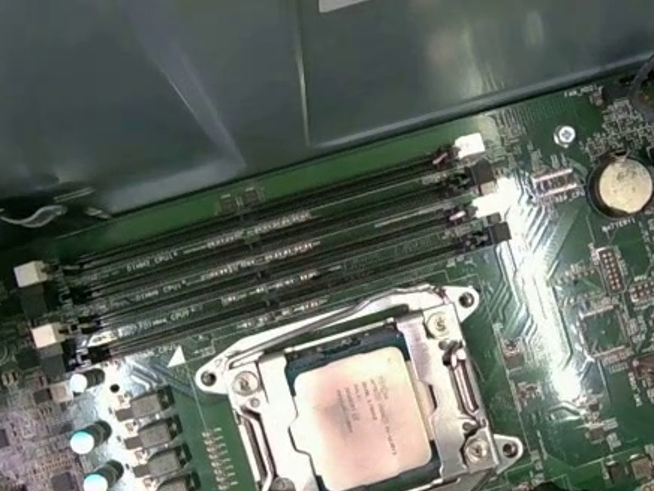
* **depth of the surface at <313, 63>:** 14 cm
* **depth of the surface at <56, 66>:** 11 cm
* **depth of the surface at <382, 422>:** 20 cm
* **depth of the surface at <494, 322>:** 21 cm
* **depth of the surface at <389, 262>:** 21 cm
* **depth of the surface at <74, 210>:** 20 cm
